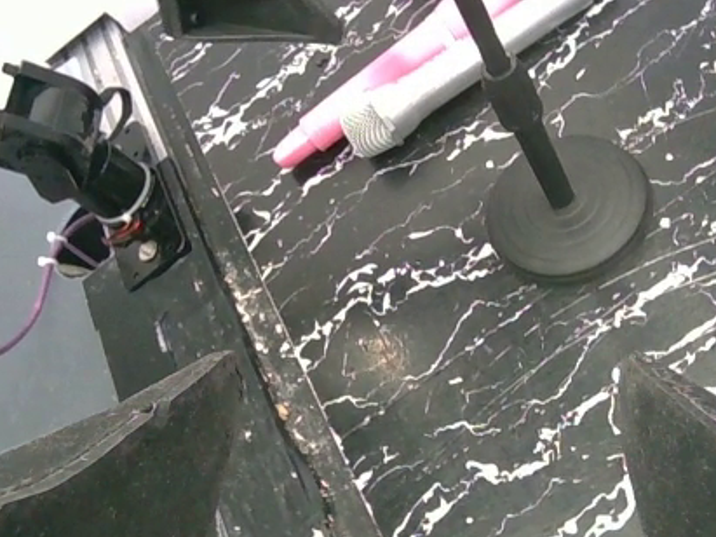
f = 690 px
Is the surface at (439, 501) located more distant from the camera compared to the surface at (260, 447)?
Nope.

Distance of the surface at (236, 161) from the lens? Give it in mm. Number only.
635

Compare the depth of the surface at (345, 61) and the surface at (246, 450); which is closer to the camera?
surface at (246, 450)

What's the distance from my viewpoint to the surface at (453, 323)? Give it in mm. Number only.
455

